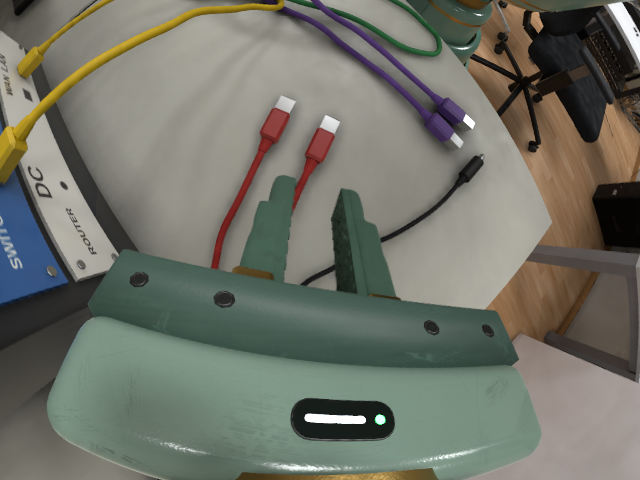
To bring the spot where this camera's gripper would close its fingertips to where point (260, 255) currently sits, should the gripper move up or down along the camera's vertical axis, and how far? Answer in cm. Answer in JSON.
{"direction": "down", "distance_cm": 2.7}

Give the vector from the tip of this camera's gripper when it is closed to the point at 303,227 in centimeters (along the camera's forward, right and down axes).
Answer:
(5.7, -0.9, 1.3)

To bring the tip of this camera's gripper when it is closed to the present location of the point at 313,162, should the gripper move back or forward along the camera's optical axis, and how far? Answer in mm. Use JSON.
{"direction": "forward", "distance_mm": 46}

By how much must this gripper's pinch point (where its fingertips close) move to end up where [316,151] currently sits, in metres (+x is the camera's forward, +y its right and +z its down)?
(0.044, 0.001, -0.040)

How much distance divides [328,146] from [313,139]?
0.039 feet

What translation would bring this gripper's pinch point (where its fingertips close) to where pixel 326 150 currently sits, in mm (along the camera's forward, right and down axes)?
(45, 8, -41)

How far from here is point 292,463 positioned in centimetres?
3.5

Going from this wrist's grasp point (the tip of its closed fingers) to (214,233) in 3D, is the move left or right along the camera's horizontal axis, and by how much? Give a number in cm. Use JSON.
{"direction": "left", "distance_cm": 7.4}

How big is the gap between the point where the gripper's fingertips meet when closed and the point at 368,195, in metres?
0.08

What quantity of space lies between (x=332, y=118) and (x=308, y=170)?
0.144 ft

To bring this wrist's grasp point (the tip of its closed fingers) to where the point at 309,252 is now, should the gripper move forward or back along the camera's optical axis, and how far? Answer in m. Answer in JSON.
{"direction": "forward", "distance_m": 0.059}

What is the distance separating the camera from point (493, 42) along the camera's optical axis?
3.900 feet

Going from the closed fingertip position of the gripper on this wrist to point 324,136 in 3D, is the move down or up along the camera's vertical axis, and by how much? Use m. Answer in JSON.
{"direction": "up", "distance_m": 0.052}

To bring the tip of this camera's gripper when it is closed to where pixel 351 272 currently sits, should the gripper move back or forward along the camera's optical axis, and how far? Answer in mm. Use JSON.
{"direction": "back", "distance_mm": 51}

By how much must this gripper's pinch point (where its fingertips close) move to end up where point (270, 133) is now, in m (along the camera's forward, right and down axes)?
(0.038, -0.032, -0.052)

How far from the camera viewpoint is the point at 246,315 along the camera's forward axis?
57mm

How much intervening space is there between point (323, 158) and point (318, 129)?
0.02m

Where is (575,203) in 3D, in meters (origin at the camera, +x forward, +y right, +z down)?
(1.343, 1.681, -0.240)

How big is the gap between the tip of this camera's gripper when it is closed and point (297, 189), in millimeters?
51

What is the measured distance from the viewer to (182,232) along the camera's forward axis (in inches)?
7.65
